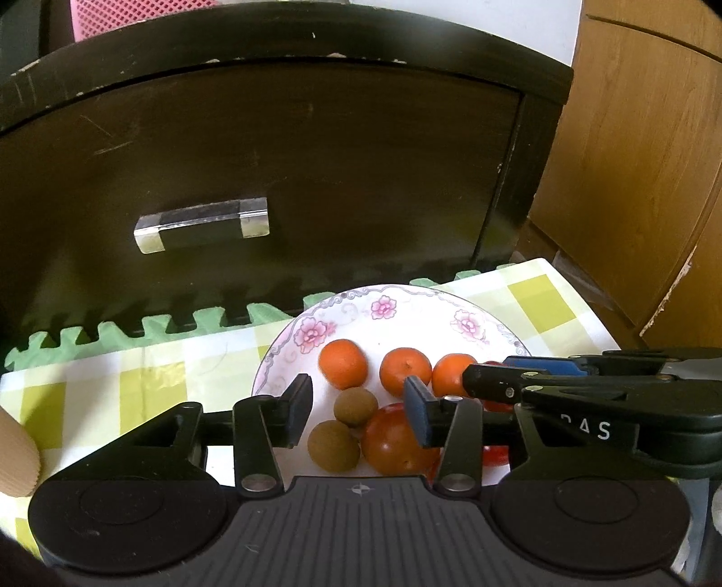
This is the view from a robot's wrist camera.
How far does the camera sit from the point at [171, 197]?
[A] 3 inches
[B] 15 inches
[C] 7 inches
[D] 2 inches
C

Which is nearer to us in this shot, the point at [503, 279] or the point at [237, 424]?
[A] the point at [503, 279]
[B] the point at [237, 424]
B

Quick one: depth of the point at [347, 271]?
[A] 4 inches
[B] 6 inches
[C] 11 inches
C

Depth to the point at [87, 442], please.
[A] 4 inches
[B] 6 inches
B

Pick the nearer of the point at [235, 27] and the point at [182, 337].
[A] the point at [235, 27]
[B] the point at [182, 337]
A

